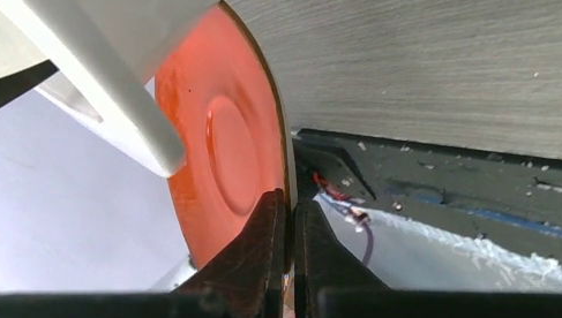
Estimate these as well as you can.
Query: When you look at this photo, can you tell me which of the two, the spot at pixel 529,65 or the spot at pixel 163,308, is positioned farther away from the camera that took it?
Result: The spot at pixel 529,65.
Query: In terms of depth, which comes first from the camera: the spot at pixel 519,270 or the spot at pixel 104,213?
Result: The nearer one is the spot at pixel 519,270.
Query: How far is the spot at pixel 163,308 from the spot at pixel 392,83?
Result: Around 29.0 cm, point to point.
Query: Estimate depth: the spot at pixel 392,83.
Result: About 30.7 cm from the camera.
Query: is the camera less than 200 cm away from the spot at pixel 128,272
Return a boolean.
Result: True
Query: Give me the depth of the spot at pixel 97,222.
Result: Around 75.1 cm.
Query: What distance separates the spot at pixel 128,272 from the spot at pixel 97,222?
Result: I get 9.3 cm.
